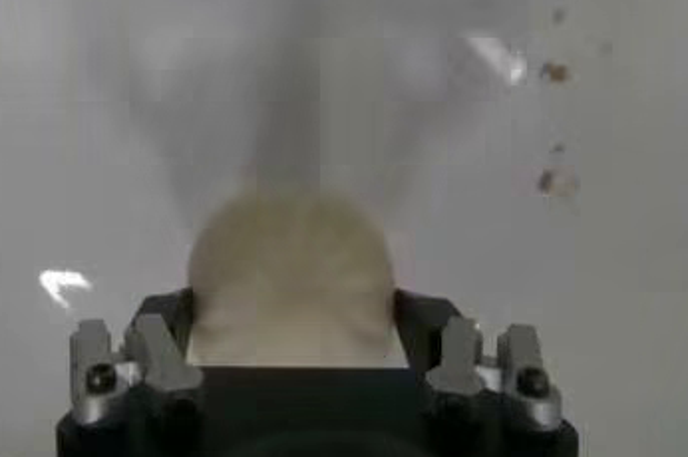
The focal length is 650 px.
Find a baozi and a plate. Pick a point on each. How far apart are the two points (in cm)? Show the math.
Baozi: at (291, 277), depth ≈ 22.3 cm
Plate: at (20, 140), depth ≈ 31.4 cm
Offset across the image ≈ 13.6 cm
Depth offset = 31.4 - 22.3 = 9.1 cm
Distance = √(offset across the image² + depth offset²) = √(13.6² + 9.1²) = 16.4 cm
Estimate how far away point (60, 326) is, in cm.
31.9
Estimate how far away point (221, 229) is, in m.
0.229
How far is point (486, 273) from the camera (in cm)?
35.2
